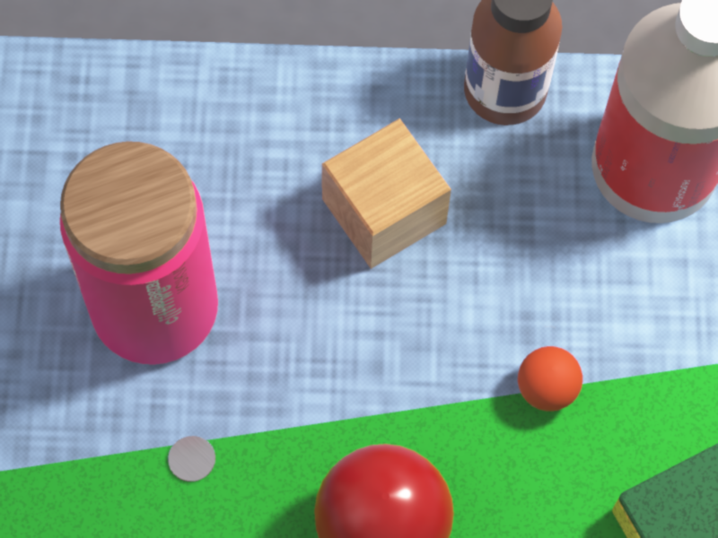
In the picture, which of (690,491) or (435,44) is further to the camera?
(435,44)

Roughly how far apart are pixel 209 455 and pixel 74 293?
0.374 ft

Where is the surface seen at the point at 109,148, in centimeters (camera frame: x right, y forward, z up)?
(-11.3, 84.9, 5.5)

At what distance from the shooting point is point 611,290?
3.200 feet

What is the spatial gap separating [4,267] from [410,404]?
22.5 cm

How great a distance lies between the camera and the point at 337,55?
3.360 ft

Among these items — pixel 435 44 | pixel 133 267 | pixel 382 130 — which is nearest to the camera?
pixel 133 267

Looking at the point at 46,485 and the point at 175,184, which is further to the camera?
the point at 46,485

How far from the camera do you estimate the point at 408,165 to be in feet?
3.110

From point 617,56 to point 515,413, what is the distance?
215mm

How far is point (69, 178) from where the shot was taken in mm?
843

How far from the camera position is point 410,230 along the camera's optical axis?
96.2 centimetres

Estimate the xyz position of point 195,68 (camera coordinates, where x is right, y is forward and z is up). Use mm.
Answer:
(-90, 1020, 110)

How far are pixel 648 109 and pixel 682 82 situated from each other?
0.024 meters

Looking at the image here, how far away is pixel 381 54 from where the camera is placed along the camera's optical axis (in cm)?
102.5

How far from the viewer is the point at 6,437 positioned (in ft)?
3.092

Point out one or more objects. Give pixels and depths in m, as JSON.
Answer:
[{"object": "coin", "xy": [191, 458], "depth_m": 0.937}, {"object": "ball", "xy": [383, 497], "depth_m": 0.864}]

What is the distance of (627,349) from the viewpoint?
964mm
